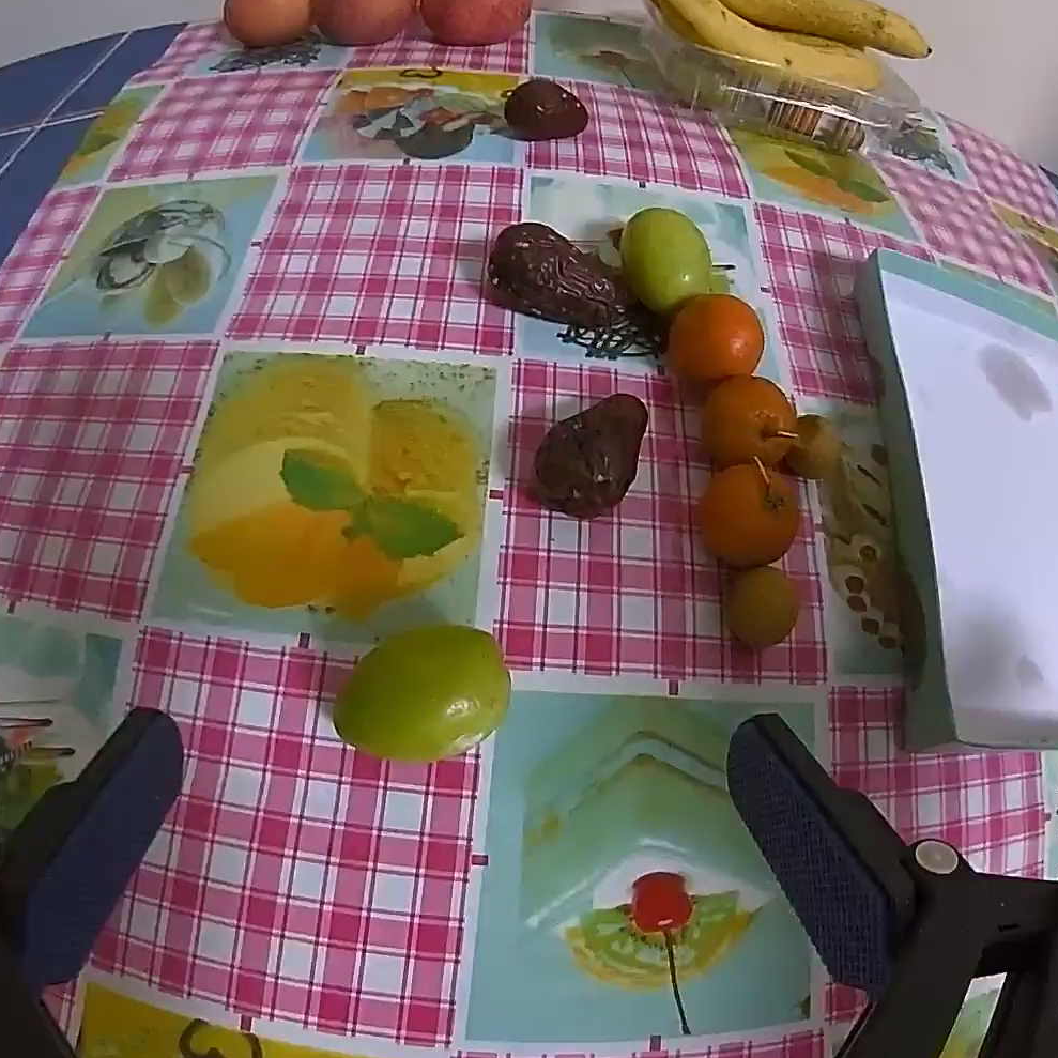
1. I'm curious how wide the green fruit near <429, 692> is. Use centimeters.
4.7
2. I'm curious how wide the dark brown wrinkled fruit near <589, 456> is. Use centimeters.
3.2
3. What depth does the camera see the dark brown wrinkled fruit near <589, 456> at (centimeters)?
20.3
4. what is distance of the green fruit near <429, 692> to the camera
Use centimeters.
17.0
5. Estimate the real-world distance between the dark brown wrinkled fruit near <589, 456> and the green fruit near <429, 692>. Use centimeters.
8.9
